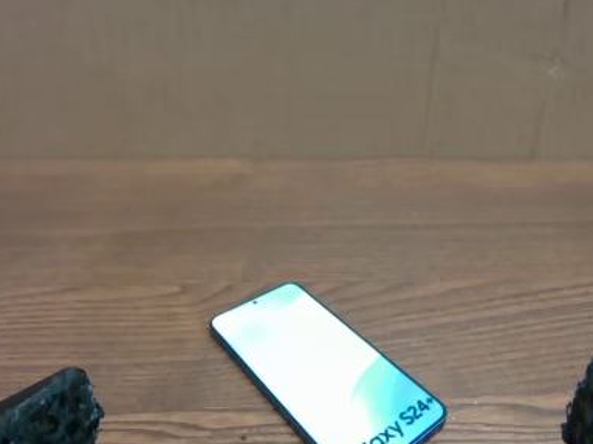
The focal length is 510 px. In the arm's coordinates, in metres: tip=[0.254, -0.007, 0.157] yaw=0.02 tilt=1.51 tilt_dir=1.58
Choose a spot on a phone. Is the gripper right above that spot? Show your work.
Phone: pixel (363, 412)
Spot straight below the gripper: below the picture
Gap right in the picture ≈ 0.021 m
Gap up in the picture ≈ 0.132 m
Picture right, in the arm's axes = (cos(yaw), sin(yaw)) = (cos(0.02), sin(0.02)) = (1.000, 0.020)
Picture up, in the arm's axes = (-sin(yaw), cos(yaw)) = (-0.020, 1.000)
Move = gap right × picture right + gap up × picture up = 0.021 × (1.000, 0.020) + 0.132 × (-0.020, 1.000) = (0.018, 0.132) m
Goal = tip + move = (0.254, -0.007) + (0.018, 0.132) = (0.272, 0.125) m
Distance to move = √(0.018² + 0.132²) = 0.133 m
Lined up (within 0.02 m)? 0.133 ≥ 0.02, so no
